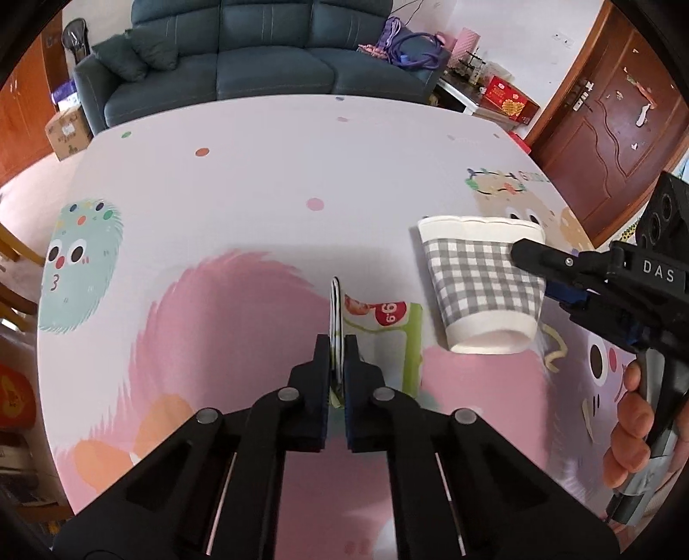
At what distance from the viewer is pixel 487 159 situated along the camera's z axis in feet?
0.971

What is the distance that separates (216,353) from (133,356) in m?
0.051

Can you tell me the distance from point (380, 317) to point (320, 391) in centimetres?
7.3

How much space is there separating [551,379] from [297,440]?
21.1 centimetres

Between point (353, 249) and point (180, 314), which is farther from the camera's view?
point (353, 249)

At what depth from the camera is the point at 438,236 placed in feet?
0.554

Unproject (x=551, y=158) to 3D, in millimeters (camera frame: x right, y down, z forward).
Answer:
(1710, -918, 1479)

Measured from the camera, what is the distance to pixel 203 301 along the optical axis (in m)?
0.129

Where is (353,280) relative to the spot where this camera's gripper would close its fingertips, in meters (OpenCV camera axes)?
(0.008, -0.030, 0.025)

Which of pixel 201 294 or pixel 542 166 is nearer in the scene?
pixel 201 294

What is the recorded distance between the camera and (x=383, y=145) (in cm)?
24.0

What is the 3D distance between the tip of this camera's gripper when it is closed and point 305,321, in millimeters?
21

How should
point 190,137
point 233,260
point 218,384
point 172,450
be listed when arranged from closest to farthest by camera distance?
point 172,450 < point 218,384 < point 233,260 < point 190,137

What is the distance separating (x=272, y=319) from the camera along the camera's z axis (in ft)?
0.437

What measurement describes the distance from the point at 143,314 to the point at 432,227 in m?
0.190

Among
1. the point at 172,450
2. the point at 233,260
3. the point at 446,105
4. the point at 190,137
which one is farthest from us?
the point at 446,105

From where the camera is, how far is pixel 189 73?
872 millimetres

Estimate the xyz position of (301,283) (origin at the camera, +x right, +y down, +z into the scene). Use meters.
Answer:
(-0.022, 0.006, 0.147)

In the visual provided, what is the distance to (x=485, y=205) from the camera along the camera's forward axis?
234 millimetres

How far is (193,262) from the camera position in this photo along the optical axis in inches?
5.45

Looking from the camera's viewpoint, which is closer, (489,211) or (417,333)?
(417,333)

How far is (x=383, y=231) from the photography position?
18.1 cm

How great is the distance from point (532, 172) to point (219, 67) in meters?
1.426

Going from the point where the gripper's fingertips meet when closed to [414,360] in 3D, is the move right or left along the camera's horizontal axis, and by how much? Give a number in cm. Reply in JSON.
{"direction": "right", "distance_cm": 4.2}

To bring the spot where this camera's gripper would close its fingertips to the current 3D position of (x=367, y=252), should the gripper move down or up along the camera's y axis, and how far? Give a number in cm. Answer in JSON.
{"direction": "up", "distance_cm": 4.7}

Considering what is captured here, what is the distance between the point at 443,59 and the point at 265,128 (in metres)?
1.688

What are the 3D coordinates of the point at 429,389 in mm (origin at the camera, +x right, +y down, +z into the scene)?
(50, 66, 132)
